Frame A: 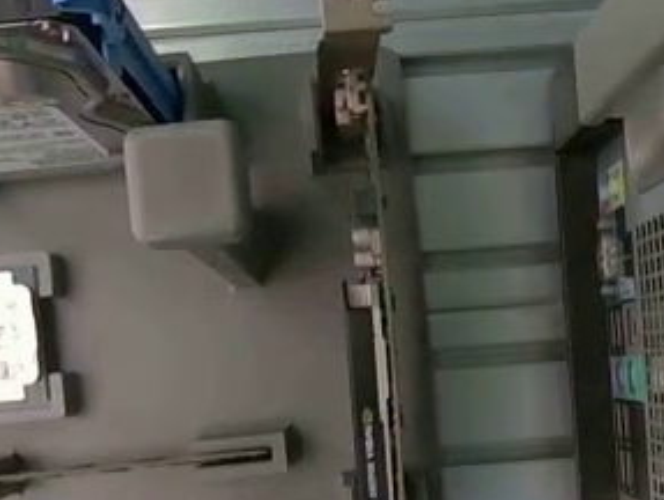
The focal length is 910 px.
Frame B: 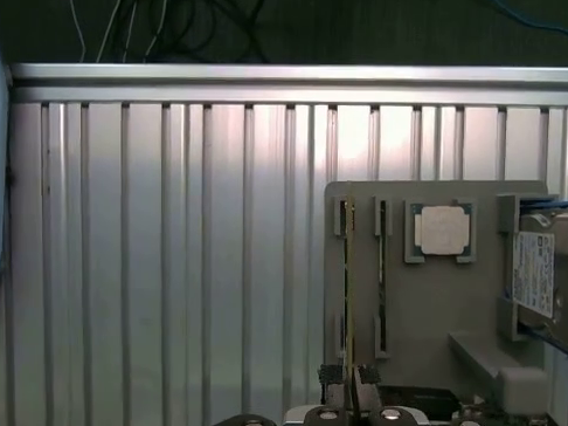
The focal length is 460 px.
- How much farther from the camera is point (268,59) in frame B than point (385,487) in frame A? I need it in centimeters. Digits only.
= 101.7
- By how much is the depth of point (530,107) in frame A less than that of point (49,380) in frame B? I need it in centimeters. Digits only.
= 8.7
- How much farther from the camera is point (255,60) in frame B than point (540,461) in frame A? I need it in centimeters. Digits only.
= 94.5
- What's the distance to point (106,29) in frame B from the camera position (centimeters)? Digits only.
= 135.9
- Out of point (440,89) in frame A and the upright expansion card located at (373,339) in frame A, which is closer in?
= upright expansion card located at (373,339) in frame A
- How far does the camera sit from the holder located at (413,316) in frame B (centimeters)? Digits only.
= 42.1
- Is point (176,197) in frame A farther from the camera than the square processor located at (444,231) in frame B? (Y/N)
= N
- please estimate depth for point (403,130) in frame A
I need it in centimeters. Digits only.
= 37.6
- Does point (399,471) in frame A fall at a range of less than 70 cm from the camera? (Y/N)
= Y
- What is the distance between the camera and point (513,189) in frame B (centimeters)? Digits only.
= 41.5
